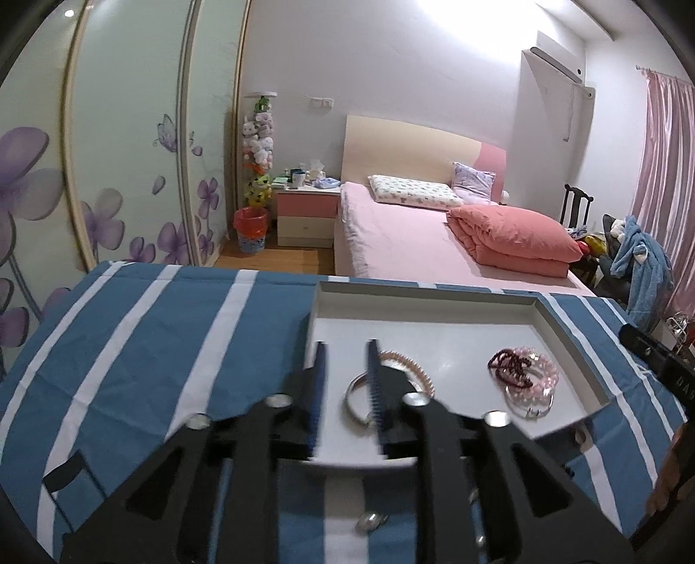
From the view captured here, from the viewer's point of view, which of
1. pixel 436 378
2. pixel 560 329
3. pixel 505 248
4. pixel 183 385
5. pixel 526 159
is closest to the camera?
pixel 183 385

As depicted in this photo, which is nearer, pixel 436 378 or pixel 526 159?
pixel 436 378

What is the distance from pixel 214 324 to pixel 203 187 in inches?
59.95

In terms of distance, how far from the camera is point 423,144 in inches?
75.22

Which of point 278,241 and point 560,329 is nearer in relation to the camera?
point 560,329

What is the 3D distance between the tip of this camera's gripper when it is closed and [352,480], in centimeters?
11.2

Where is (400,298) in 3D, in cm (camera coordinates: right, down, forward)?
(6.5, 2.0, 32.0)

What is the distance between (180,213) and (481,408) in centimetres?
153.8

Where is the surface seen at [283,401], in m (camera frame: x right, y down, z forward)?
(-0.019, 0.036, 0.073)

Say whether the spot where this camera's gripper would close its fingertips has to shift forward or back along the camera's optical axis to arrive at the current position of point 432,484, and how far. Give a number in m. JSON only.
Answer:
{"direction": "back", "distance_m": 0.087}

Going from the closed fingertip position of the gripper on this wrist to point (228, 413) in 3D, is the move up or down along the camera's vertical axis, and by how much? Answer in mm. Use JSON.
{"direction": "down", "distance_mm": 74}

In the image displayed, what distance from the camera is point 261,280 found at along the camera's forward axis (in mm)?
353

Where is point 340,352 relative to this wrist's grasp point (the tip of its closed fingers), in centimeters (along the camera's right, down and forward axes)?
(-0.6, 3.6, 13.3)

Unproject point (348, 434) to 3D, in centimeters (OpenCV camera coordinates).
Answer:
(0.1, 12.0, 18.8)

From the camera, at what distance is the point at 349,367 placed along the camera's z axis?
248mm

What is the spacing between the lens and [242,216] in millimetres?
1842

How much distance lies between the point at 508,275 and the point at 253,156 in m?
1.844

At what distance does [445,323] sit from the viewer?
12.42 inches

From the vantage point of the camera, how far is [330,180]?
195.4cm

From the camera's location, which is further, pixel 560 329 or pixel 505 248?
pixel 505 248

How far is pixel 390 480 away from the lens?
156mm

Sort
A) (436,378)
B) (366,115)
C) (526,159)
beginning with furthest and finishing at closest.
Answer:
(526,159) > (366,115) > (436,378)

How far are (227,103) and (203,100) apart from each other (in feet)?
1.386

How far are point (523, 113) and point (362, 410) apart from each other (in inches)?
113.48

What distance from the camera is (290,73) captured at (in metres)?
1.587

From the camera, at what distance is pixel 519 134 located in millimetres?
1900

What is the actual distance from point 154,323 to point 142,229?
38.05 inches
